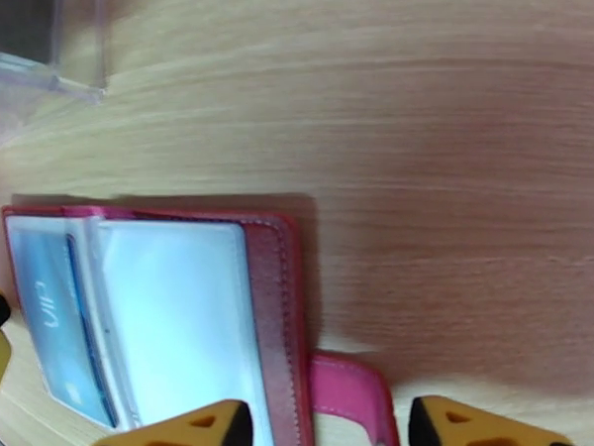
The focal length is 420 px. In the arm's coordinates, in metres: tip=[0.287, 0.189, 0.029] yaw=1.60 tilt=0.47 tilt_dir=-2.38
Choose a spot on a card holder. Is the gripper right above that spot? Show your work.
Card holder: at (305, 383)
Spot straight below the gripper: (358, 374)
Offset right in the picture ≈ -0.015 m
Offset up in the picture ≈ -0.006 m
Picture right, in the arm's axes = (cos(yaw), sin(yaw)) = (cos(1.60), sin(1.60)) = (-0.029, 1.000)
Picture up, in the arm's axes = (-sin(yaw), cos(yaw)) = (-1.000, -0.029)
Move = offset right × picture right + offset up × picture up = -0.015 × (-0.029, 1.000) + (-0.006) × (-1.000, -0.029) = (0.006, -0.015) m
Target = tip + move = (0.287, 0.189) + (0.006, -0.015) = (0.293, 0.174) m
Length of the move = √(0.006² + (-0.015)²) = 0.016 m
Lined up (within 0.02 m)? 0.016 < 0.02, so yes
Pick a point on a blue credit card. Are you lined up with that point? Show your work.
Blue credit card: at (44, 255)
Spot straight below the gripper: (358, 374)
Offset right in the picture ≈ -0.126 m
Offset up in the picture ≈ 0.025 m
Picture right, in the arm's axes = (cos(yaw), sin(yaw)) = (cos(1.60), sin(1.60)) = (-0.029, 1.000)
Picture up, in the arm's axes = (-sin(yaw), cos(yaw)) = (-1.000, -0.029)
Move = offset right × picture right + offset up × picture up = -0.126 × (-0.029, 1.000) + 0.025 × (-1.000, -0.029) = (-0.021, -0.127) m
Target = tip + move = (0.287, 0.189) + (-0.021, -0.127) = (0.266, 0.062) m
Length of the move = √((-0.021)² + (-0.127)²) = 0.129 m
Lined up (within 0.02 m)? 0.129 ≥ 0.02, so no
